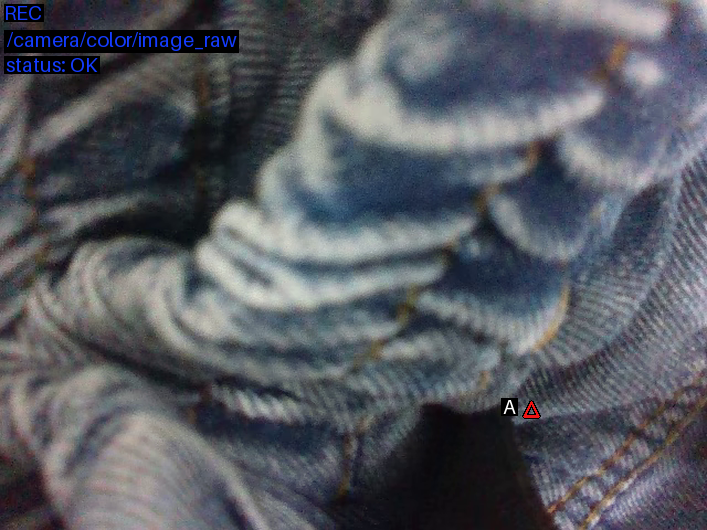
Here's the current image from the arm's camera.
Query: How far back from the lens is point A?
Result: 4.1 in
